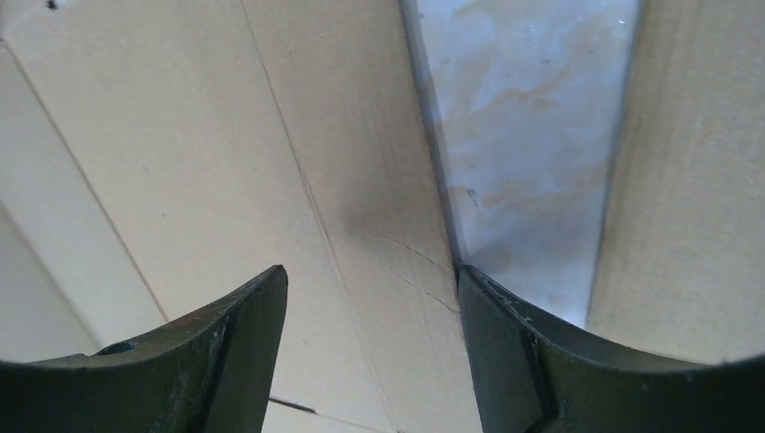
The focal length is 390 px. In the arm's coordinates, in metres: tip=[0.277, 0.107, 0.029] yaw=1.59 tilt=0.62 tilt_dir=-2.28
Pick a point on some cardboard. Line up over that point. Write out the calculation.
Cardboard: at (678, 295)
Where the gripper would land: (392, 252)
Gap right in the picture ≈ 0.097 m
Gap up in the picture ≈ 0.013 m (measured parallel to the ground, though from here the point appears below the landing spot)
Picture right, in the arm's axes = (cos(yaw), sin(yaw)) = (cos(1.59), sin(1.59)) = (-0.019, 1.000)
Picture up, in the arm's axes = (-sin(yaw), cos(yaw)) = (-1.000, -0.019)
Move = gap right × picture right + gap up × picture up = 0.097 × (-0.019, 1.000) + 0.013 × (-1.000, -0.019) = (-0.015, 0.097) m
Target = tip + move = (0.277, 0.107) + (-0.015, 0.097) = (0.262, 0.204) m
Length of the move = √((-0.015)² + 0.097²) = 0.098 m
Lined up before the move (within 0.02 m)? 0.098 ≥ 0.02, so no
